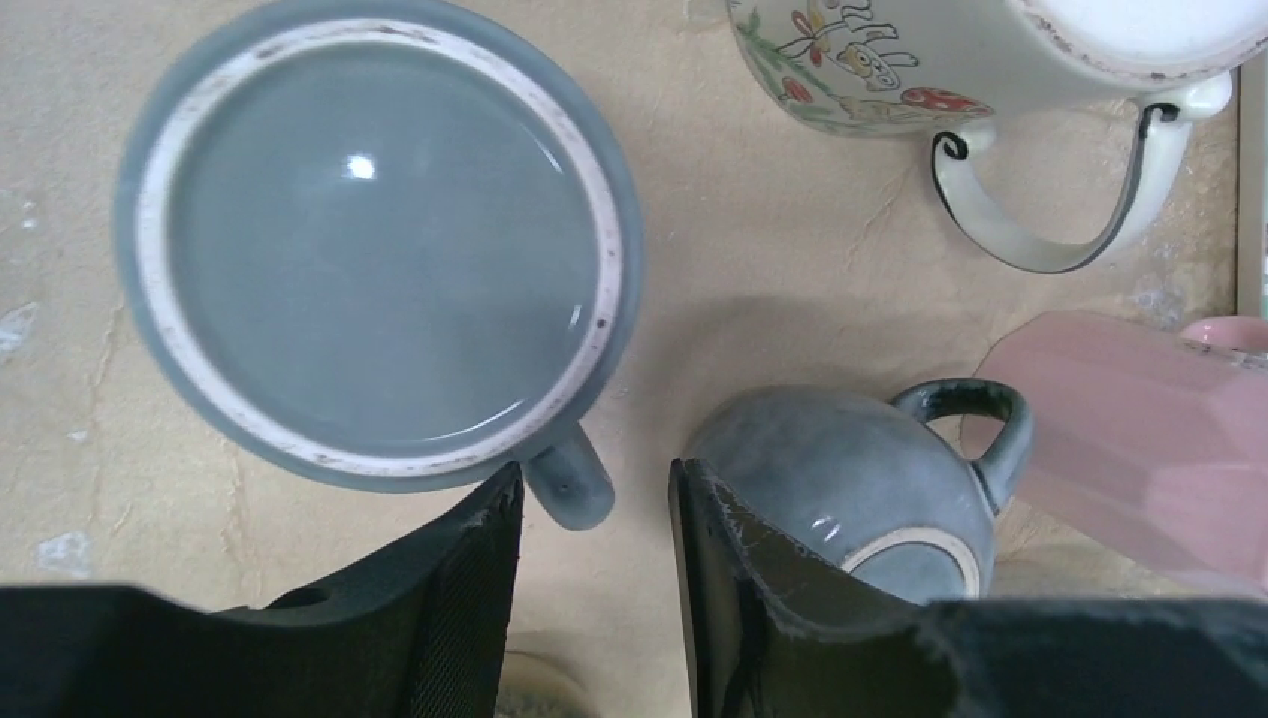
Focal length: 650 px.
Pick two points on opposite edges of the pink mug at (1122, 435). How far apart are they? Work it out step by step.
True span ≈ 8.6 cm
Edges: (1122, 320), (1122, 552)
Apparent span = 552 - 320 = 232 px
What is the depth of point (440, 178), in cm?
12.6
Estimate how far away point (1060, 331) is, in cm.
25.0
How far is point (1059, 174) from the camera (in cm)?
25.2
